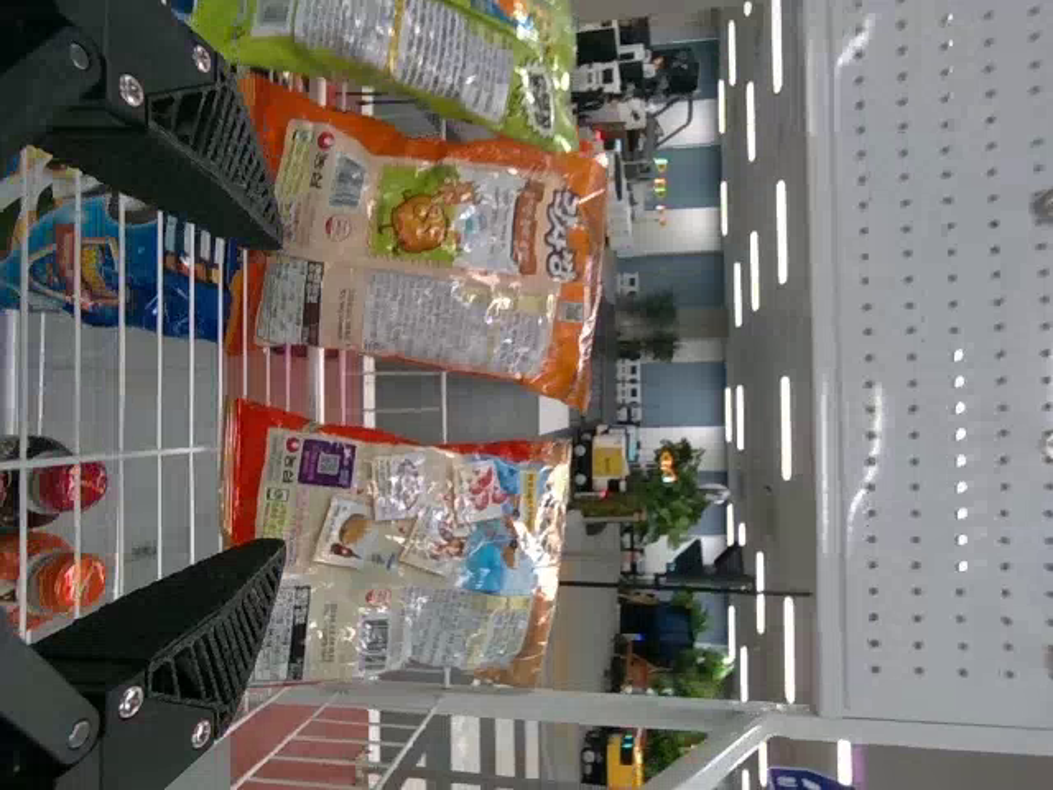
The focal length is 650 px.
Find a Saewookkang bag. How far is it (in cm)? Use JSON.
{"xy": [425, 550], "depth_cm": 38.6}
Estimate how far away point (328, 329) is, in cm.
38.1
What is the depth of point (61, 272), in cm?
40.1
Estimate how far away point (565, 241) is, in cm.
41.2
